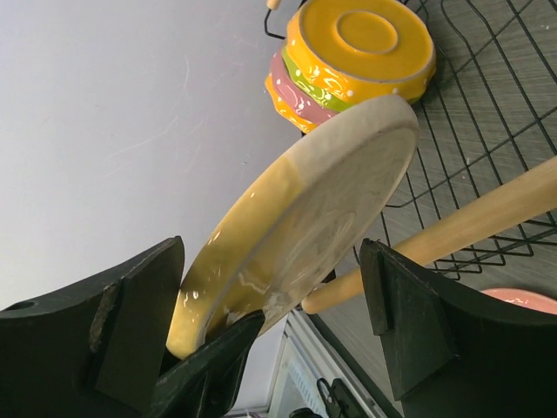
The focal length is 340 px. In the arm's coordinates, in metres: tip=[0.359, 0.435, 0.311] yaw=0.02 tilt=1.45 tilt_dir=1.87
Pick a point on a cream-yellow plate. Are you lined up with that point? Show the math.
Cream-yellow plate: pixel (314, 204)
Spot straight below the gripper: (273, 249)
Gap right in the image ≈ 0.015 m
Gap up in the image ≈ 0.018 m
Image right, in the arm's axes = (cos(yaw), sin(yaw)) = (cos(0.02), sin(0.02)) = (1.000, 0.020)
Image up, in the arm's axes = (-sin(yaw), cos(yaw)) = (-0.020, 1.000)
Move = gap right · image right + gap up · image up = 0.015 · (1.000, 0.020) + 0.018 · (-0.020, 1.000) = (0.015, 0.018) m
Goal = tip + move = (0.359, 0.435) + (0.015, 0.018) = (0.374, 0.453) m
Length of the move = √(0.015² + 0.018²) = 0.023 m
Lined up (within 0.02 m)? 0.023 ≥ 0.02, so no
